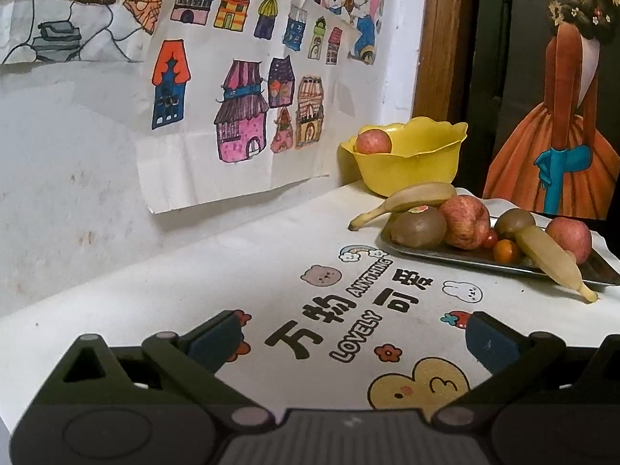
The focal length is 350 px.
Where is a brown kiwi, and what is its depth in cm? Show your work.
Position in the image: (420, 228)
Endpoints: (390, 227), (446, 227)
Apparent size = 446 − 390 = 56 px
True size ≈ 6.2 cm
Depth = focal length × true size / apparent size = 350 × 6.2 / 56 = 38.8 cm
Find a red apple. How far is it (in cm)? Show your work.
Position in the image: (372, 142)
Endpoints: (356, 141), (391, 141)
Apparent size = 391 − 356 = 35 px
True size ≈ 6.1 cm
Depth = focal length × true size / apparent size = 350 × 6.1 / 35 = 61.0 cm
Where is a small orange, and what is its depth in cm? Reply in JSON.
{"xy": [506, 251], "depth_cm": 36.9}
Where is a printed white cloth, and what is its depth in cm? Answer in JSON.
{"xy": [349, 324], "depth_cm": 25.2}
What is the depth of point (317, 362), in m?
0.208
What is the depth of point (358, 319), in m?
0.260
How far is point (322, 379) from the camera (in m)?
0.195
